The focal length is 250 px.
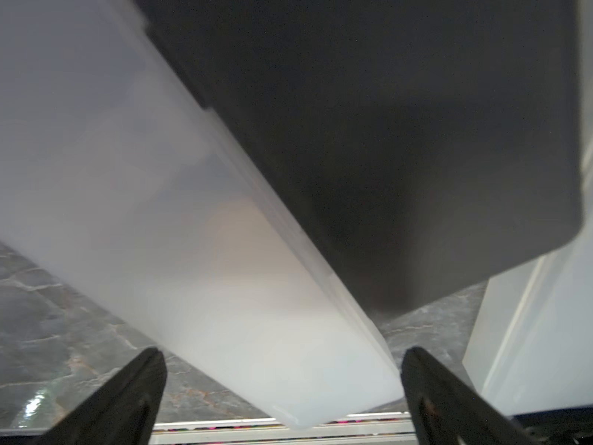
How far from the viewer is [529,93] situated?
8.3cm

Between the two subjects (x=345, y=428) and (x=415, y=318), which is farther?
(x=345, y=428)

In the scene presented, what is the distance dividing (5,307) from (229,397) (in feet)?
0.448

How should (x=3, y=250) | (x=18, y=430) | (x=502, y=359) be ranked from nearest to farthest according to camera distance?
(x=3, y=250)
(x=502, y=359)
(x=18, y=430)

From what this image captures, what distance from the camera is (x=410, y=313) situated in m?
0.141

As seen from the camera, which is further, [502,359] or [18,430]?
[18,430]

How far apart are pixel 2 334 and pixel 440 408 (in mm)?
207

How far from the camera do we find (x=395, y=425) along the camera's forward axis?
8.65 inches

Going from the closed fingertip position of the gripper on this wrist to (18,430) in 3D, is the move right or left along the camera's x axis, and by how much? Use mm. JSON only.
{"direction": "left", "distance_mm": 210}

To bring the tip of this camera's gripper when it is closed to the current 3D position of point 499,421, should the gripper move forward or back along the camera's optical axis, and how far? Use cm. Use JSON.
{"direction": "back", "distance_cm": 3.0}

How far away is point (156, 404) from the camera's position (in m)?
0.093

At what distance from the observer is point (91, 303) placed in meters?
0.116

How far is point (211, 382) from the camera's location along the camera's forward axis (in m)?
0.161

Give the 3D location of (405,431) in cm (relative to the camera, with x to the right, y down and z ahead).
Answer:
(9.4, 17.0, 22.7)

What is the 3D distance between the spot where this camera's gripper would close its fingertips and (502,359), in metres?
0.122

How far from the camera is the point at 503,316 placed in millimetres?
130

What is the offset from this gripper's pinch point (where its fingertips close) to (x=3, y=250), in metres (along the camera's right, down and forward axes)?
(-0.117, -0.038, 0.001)

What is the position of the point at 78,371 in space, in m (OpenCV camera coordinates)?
(-0.135, 0.086, 0.145)

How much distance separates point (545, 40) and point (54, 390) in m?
0.288

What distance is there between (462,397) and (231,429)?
0.658 ft

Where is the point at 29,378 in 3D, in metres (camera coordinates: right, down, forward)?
(-0.169, 0.092, 0.146)

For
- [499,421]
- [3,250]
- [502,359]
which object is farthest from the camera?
[502,359]

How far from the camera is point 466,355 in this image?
0.538 ft

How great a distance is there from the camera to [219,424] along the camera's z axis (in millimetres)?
196
